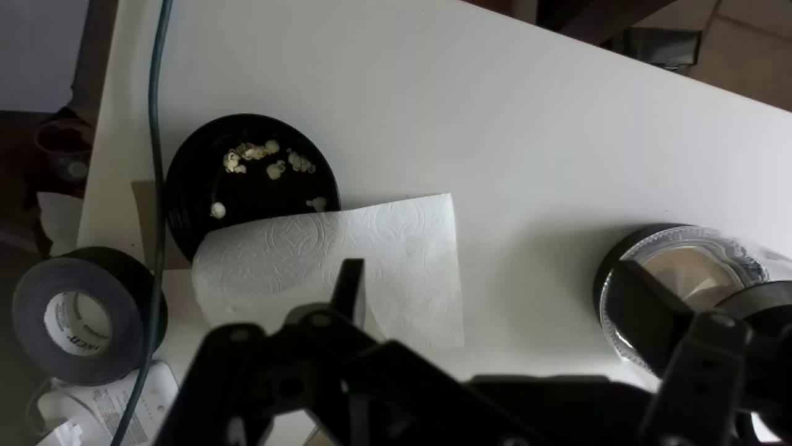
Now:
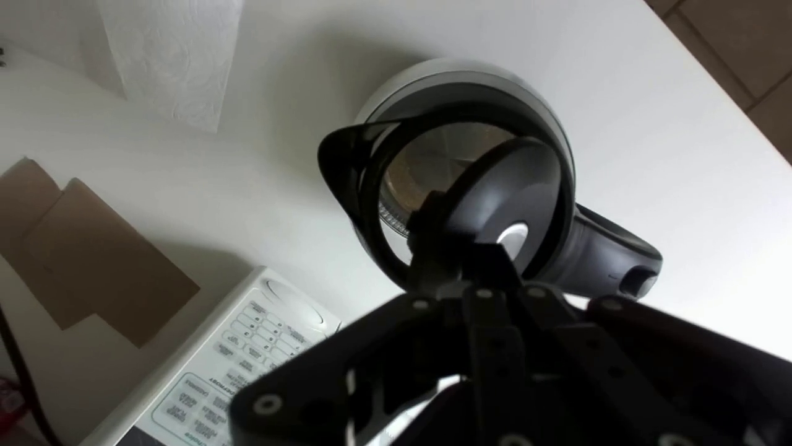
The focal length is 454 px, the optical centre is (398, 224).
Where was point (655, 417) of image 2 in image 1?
on the gripper
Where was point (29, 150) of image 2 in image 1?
hidden
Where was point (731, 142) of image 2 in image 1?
out of view
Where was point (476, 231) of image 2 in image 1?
moved
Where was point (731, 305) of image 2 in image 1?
out of view
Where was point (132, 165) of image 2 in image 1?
hidden
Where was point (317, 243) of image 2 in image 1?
hidden
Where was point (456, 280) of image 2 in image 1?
moved
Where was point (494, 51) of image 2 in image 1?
[673, 198]
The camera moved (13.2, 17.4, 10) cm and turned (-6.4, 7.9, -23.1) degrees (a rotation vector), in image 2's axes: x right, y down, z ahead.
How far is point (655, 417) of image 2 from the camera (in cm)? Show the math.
Same point in image 1: it moves with the camera, so can't triangulate
Depth by eye ~ 7.4 cm
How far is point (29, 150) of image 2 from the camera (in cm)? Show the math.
Same point in image 1: hidden, so can't triangulate
Depth by eye ~ 45.3 cm
